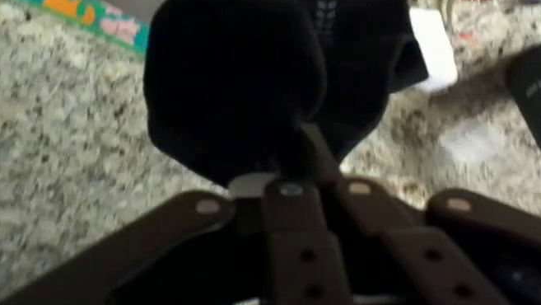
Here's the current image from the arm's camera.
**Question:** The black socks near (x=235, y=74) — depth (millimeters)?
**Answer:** It's about 160 mm away.

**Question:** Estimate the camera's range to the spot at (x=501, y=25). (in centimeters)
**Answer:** Roughly 58.3 cm.

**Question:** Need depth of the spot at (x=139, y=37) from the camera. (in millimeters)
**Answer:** Somewhere near 439 mm.

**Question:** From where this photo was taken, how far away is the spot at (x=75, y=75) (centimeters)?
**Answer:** It's roughly 43.5 cm from the lens.

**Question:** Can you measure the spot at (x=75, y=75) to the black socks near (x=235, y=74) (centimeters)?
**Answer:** Straight line: 30.9 cm.

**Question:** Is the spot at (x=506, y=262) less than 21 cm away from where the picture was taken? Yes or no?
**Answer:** Yes.

